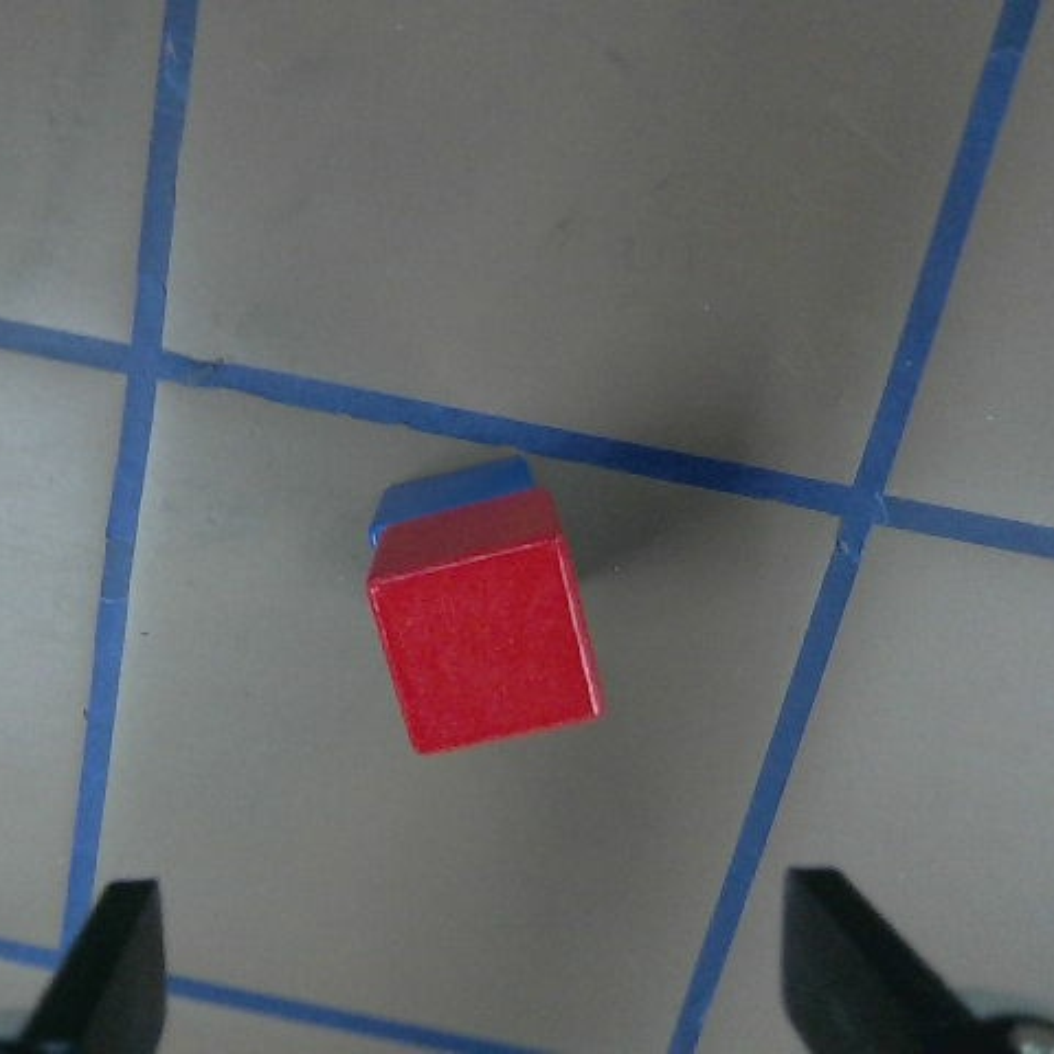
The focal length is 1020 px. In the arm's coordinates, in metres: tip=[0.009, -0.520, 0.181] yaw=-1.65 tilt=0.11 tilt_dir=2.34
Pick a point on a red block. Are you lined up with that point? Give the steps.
Red block: at (471, 587)
Where the gripper would land: (467, 691)
Offset right in the picture ≈ 0.001 m
Offset up in the picture ≈ 0.026 m
Picture right, in the arm's axes = (cos(yaw), sin(yaw)) = (cos(-1.65), sin(-1.65)) = (-0.079, -0.997)
Picture up, in the arm's axes = (-sin(yaw), cos(yaw)) = (0.997, -0.079)
Move = offset right · picture right + offset up · picture up = 0.001 · (-0.079, -0.997) + 0.026 · (0.997, -0.079) = (0.026, -0.003) m
Target = tip + move = (0.009, -0.520) + (0.026, -0.003) = (0.035, -0.523) m
Distance to move = √(0.026² + (-0.003)²) = 0.026 m
Lined up (within 0.02 m)? 0.026 ≥ 0.02, so no
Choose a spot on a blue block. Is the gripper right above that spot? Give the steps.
Blue block: at (446, 492)
Where the gripper would land: (467, 691)
Offset right in the picture ≈ -0.006 m
Offset up in the picture ≈ 0.038 m
Picture right, in the arm's axes = (cos(yaw), sin(yaw)) = (cos(-1.65), sin(-1.65)) = (-0.079, -0.997)
Picture up, in the arm's axes = (-sin(yaw), cos(yaw)) = (0.997, -0.079)
Move = offset right · picture right + offset up · picture up = -0.006 · (-0.079, -0.997) + 0.038 · (0.997, -0.079) = (0.038, 0.003) m
Target = tip + move = (0.009, -0.520) + (0.038, 0.003) = (0.047, -0.517) m
Distance to move = √(0.038² + 0.003²) = 0.038 m
Lined up (within 0.02 m)? 0.038 ≥ 0.02, so no
